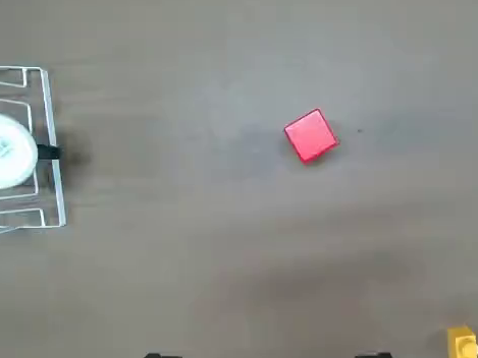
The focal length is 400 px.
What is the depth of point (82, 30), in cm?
54.9
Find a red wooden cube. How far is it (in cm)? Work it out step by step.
Position in the image: (311, 136)
Edge pixels: (300, 118), (321, 153)
Size in pixels = sqrt((321 - 300)**2 + (153 - 118)**2) = 41 px
True size ~ 4.8 cm
Distance = focal length * true size / size in pixels = 400 * 4.8 / 41 = 46.8 cm
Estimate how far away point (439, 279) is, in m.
0.623
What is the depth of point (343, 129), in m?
0.576
